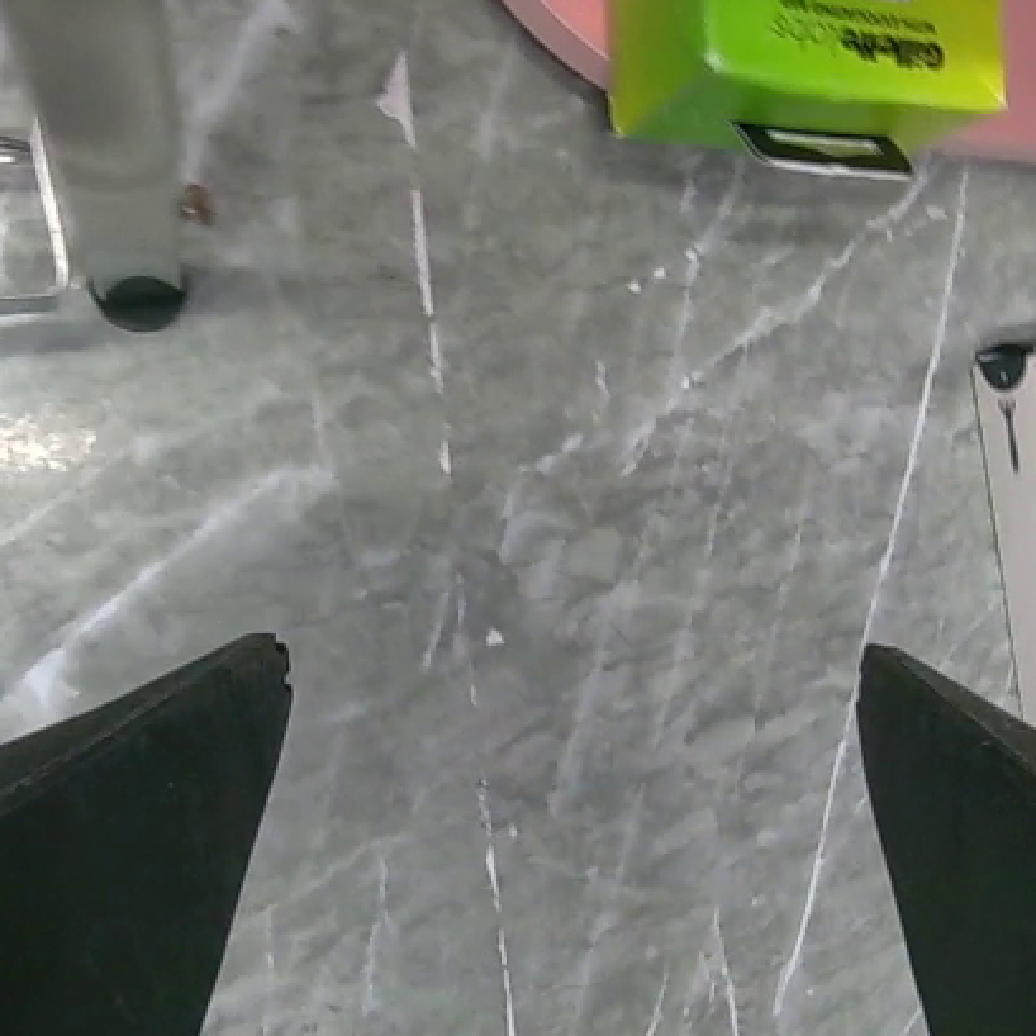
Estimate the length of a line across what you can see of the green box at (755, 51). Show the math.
True span: about 10.7 cm
Opposite edges: (614, 51), (999, 51)
Span in pixels = 999 - 614 = 385 px
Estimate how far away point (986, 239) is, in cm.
38.3
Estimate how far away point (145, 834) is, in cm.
10.5
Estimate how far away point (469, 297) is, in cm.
29.8
